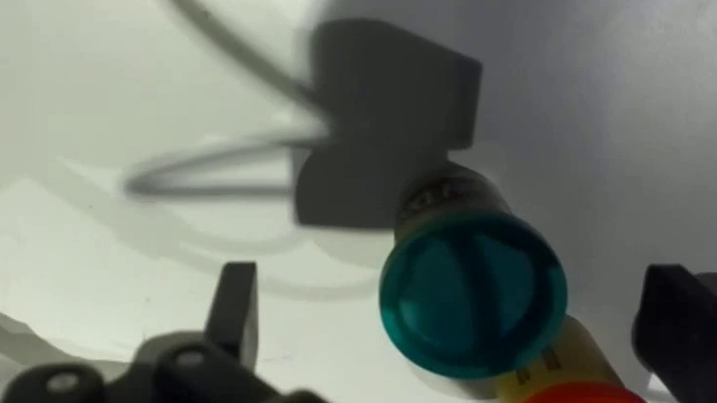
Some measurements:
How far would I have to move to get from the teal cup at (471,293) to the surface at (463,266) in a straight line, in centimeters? 0.9 cm
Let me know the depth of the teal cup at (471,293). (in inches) 8.1 in
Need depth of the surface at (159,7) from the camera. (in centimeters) 21.9 cm
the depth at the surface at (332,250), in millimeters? 257 mm
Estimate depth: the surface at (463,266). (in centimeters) 20.3 cm
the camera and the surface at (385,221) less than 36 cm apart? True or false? true
